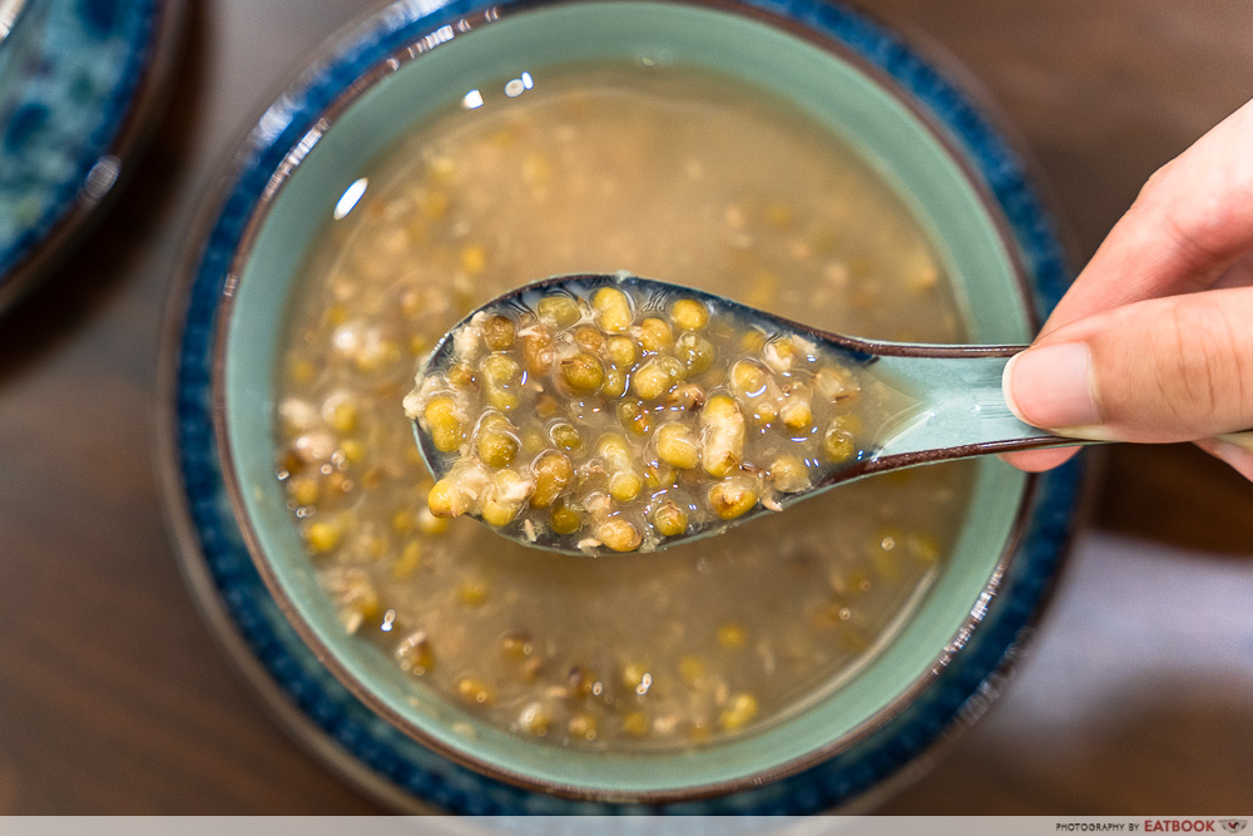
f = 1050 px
[request] Report the depth value at the ceramic spoon at (905,369).
1) 97 millimeters
2) 168 millimeters
3) 293 millimeters
[reply] 2
